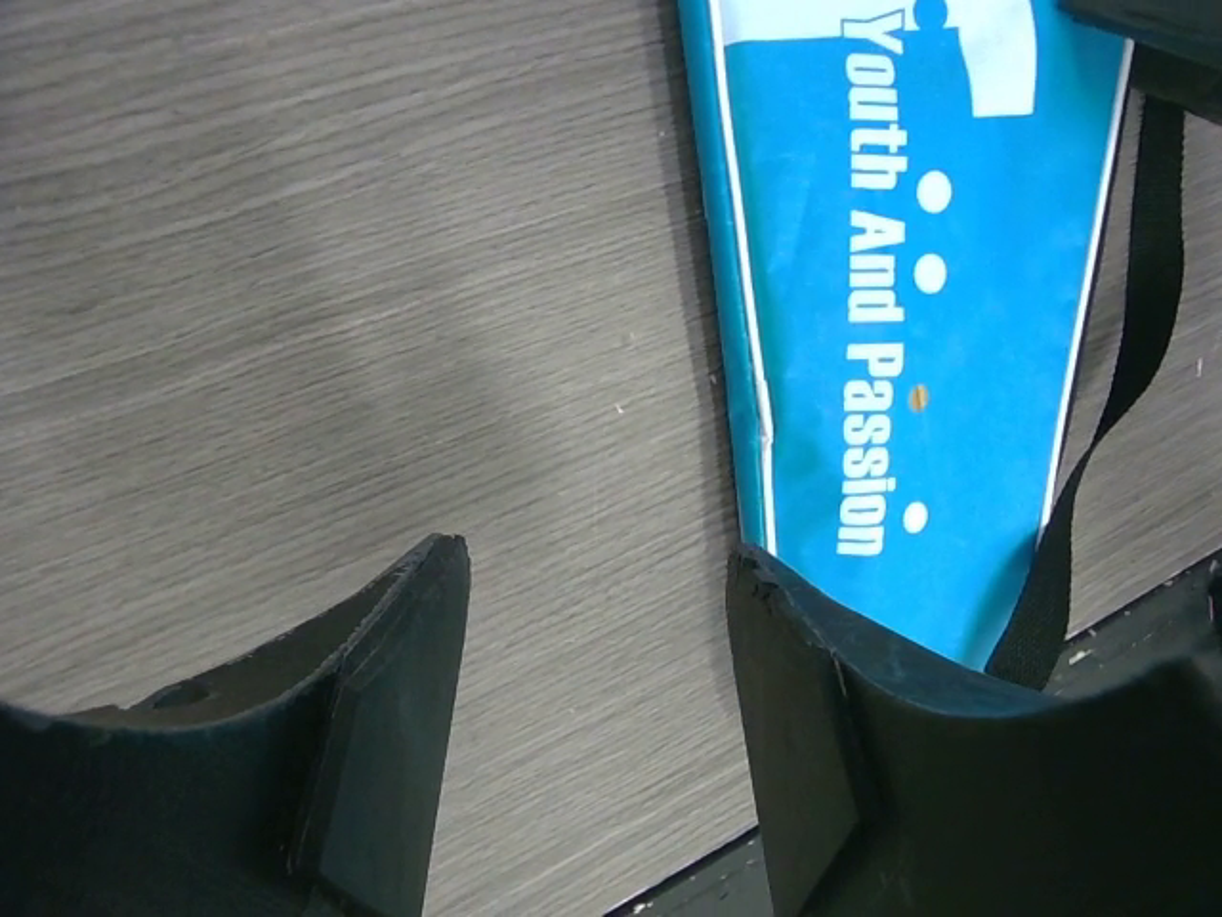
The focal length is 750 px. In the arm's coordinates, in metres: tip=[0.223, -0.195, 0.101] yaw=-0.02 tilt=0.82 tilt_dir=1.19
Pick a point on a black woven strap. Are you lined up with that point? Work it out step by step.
Black woven strap: pixel (1024, 658)
Spot straight below the gripper: (498, 488)
Error right in the image ≈ 0.184 m
Error up in the image ≈ -0.067 m
Image right, in the arm's axes = (cos(yaw), sin(yaw)) = (cos(-0.02), sin(-0.02)) = (1.000, -0.020)
Image up, in the arm's axes = (-sin(yaw), cos(yaw)) = (0.020, 1.000)
Move = error right × image right + error up × image up = 0.184 × (1.000, -0.020) + (-0.067) × (0.020, 1.000) = (0.183, -0.071) m
Goal = tip + move = (0.223, -0.195) + (0.183, -0.071) = (0.406, -0.266) m
Length of the move = √(0.183² + (-0.071)²) = 0.196 m
Lined up (within 0.02 m)? 0.196 ≥ 0.02, so no
